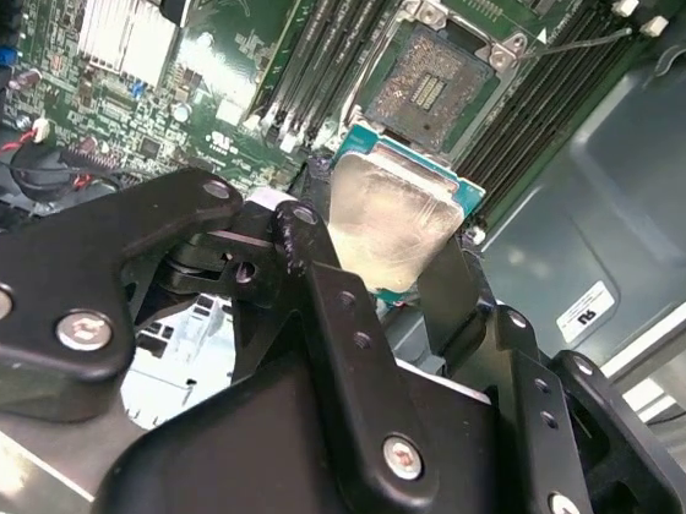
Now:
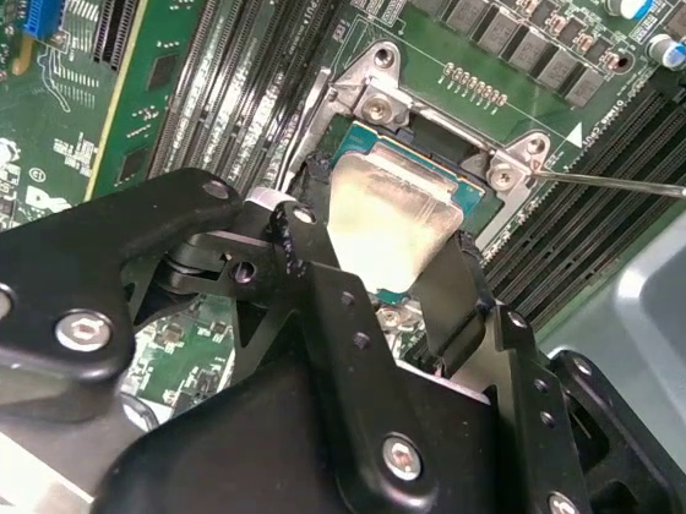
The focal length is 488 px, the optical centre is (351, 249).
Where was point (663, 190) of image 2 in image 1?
[580, 46]
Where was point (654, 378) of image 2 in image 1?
[589, 182]
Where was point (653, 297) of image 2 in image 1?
[592, 142]
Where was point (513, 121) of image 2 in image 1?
[506, 26]
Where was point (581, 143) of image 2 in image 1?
[545, 41]
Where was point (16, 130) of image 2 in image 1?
[216, 28]
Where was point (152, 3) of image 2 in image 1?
out of view
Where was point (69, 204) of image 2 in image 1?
[235, 79]
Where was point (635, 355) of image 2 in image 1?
[580, 175]
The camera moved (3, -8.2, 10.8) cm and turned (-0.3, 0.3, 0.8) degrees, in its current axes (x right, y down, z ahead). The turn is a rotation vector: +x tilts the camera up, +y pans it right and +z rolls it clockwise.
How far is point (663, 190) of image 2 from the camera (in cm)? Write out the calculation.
Match in image 1: (580, 46)
Lens distortion: small
With the camera's turn undone = (580, 46) rotated by (0.3, -0.3, -0.8) degrees = (575, 40)
Shift in y = 40 - 190 = -150 px
Pixels from centre = 40 - 249 = -209 px
Depth = (focal length × move down - pixels from centre × move ahead) / shift = (488 × (-8.2) - (-209) × 10.8) / (-150) = (-4001.6 - (-2257.2)) / (-150) = -1744.4 / (-150) = 11.6 cm
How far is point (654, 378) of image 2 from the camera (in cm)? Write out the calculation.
Match in image 1: (589, 182)
Lens distortion: small
With the camera's turn undone = (589, 182) rotated by (0.3, -0.3, -0.8) degrees = (585, 176)
Shift in y = 176 - 378 = -202 px
Pixels from centre = 176 - 249 = -73 px
Depth = (focal length × move down - pixels from centre × move ahead) / shift = (488 × (-8.2) - (-73) × 10.8) / (-202) = (-4001.6 - (-788.4)) / (-202) = -3213.2 / (-202) = 15.9 cm
